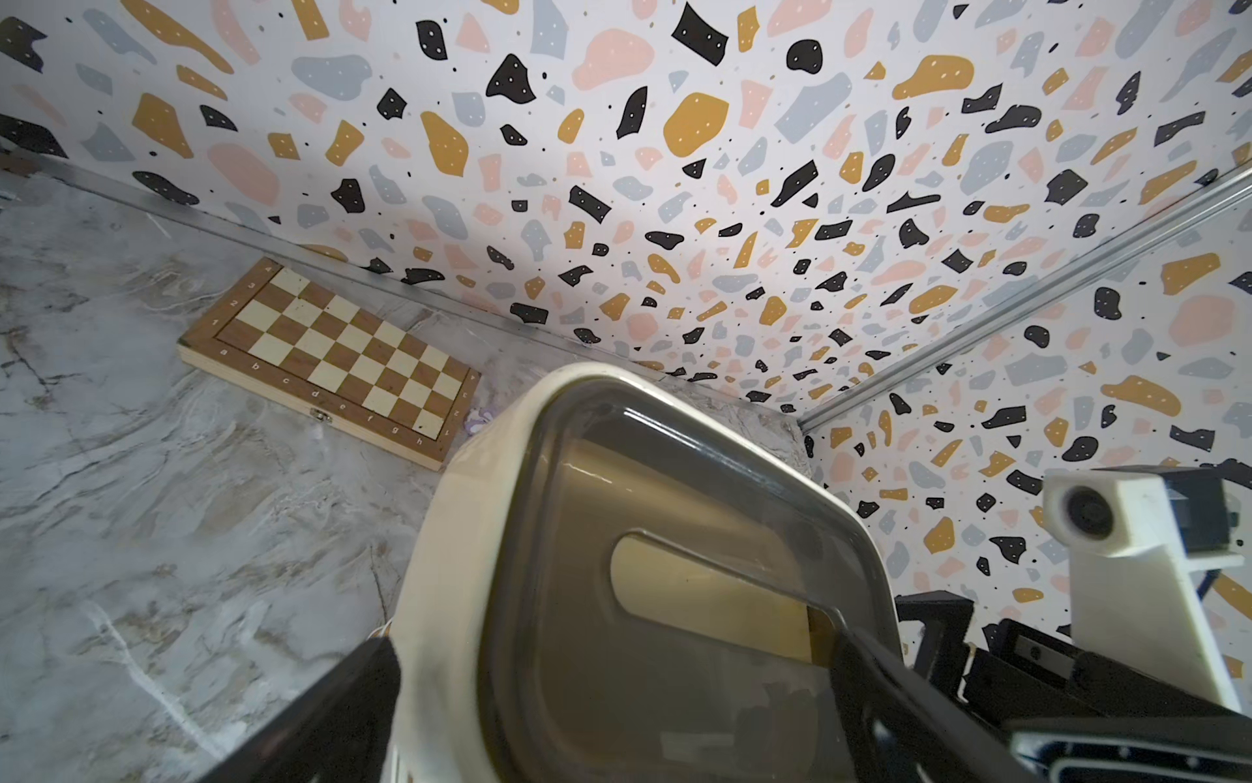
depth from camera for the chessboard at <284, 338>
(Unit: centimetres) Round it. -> About 42 cm.
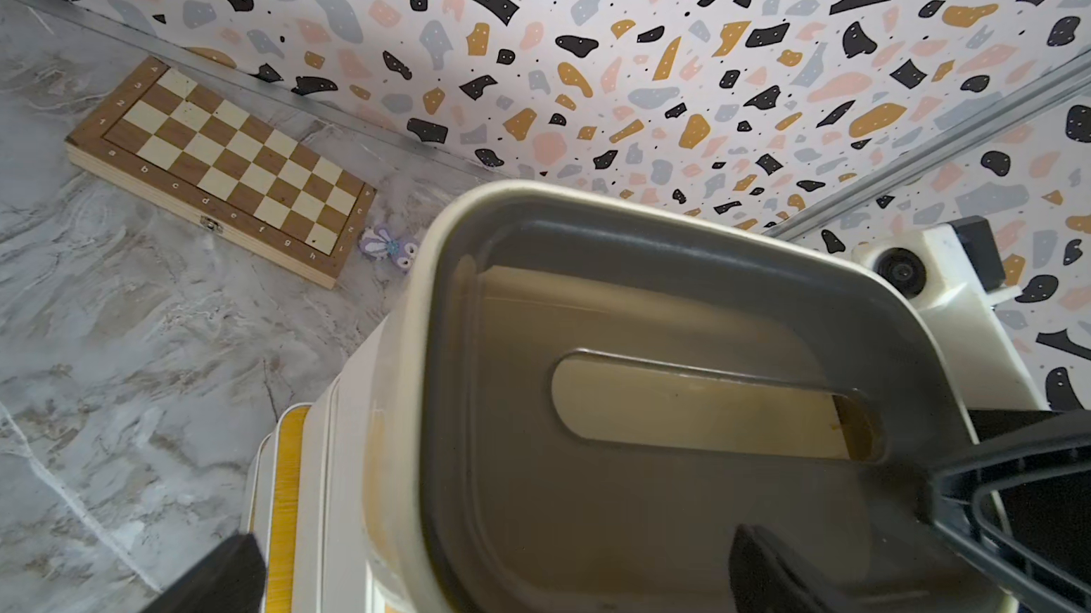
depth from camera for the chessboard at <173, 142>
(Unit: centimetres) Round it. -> About 44 cm.
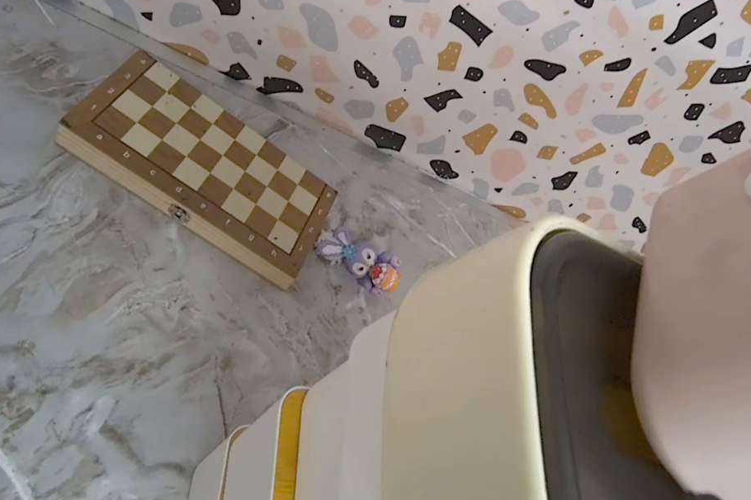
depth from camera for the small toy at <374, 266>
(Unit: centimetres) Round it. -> About 59 cm.
